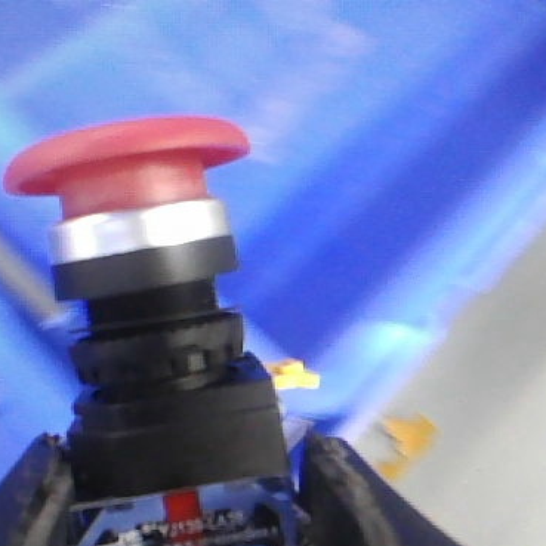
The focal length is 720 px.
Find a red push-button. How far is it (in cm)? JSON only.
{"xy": [133, 170], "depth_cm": 10.6}
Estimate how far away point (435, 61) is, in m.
0.495
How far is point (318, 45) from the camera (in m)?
0.488
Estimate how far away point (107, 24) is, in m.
0.466
